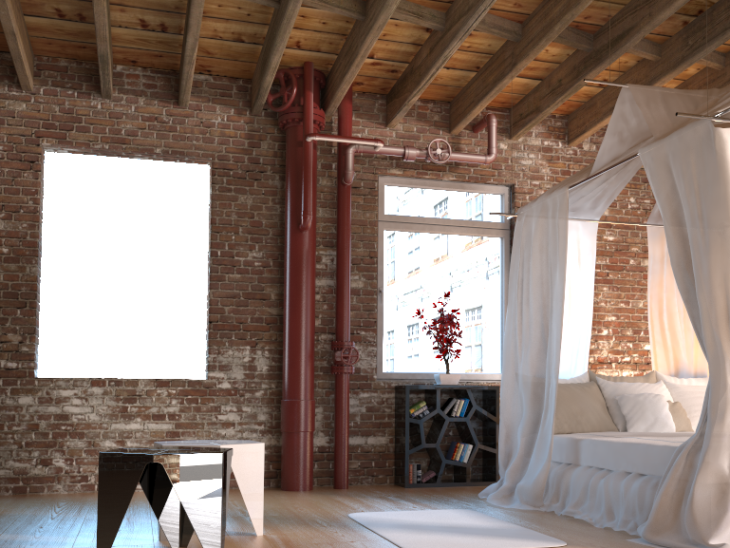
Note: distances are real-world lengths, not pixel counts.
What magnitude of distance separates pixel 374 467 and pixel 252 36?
355 centimetres

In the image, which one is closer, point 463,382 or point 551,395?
point 551,395

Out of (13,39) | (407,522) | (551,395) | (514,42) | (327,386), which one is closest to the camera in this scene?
(407,522)

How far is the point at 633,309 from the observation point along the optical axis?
784 cm

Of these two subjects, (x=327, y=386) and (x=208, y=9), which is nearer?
(x=208, y=9)

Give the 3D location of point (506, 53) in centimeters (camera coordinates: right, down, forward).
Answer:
(106, -165, 648)

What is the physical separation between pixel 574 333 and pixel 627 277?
1.94 metres

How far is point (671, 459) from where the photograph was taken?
4.17 metres

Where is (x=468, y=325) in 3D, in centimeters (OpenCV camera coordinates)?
(93, 46, 748)

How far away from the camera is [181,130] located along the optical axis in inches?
275

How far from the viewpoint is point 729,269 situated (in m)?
3.99

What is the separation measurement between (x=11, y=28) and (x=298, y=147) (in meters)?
2.20

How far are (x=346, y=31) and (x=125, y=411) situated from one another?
10.9 ft

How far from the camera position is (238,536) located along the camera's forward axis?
4312 mm

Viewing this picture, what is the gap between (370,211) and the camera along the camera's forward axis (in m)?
7.30

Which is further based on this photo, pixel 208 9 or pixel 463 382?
pixel 463 382

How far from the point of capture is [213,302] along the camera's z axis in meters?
6.83

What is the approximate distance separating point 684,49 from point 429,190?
2376 millimetres

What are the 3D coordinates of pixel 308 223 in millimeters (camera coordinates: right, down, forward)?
(-441, -389, 6665)

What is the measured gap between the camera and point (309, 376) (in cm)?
666

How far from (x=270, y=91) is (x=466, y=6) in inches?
77.1

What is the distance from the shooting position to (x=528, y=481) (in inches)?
212

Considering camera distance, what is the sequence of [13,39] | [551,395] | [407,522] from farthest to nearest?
[13,39] → [551,395] → [407,522]
